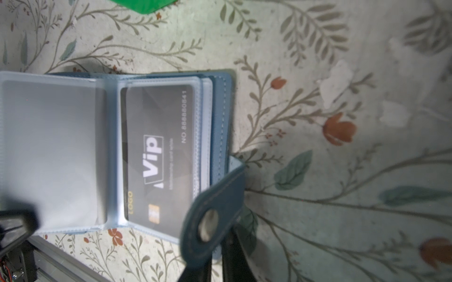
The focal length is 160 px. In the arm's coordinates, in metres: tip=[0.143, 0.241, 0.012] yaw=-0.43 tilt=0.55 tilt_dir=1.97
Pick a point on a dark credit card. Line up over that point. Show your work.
Dark credit card: pixel (156, 108)
Where the gripper would land: (219, 223)
Offset right in the image ≈ -0.034 m
Offset up in the image ≈ 0.066 m
Image right, in the arm's axes = (cos(yaw), sin(yaw)) = (cos(-0.43), sin(-0.43)) = (0.909, -0.417)
Image up, in the arm's axes = (-sin(yaw), cos(yaw)) = (0.417, 0.909)
Move = offset right * image right + offset up * image up = -0.034 * (0.909, -0.417) + 0.066 * (0.417, 0.909) = (-0.003, 0.074) m
New position = tip + move = (0.143, 0.241) + (-0.003, 0.074) = (0.140, 0.315) m
Length of the move = sqrt((-0.003)^2 + 0.074^2) = 0.074 m
Lined up to begin with (within 0.02 m)? 0.074 >= 0.02, so no
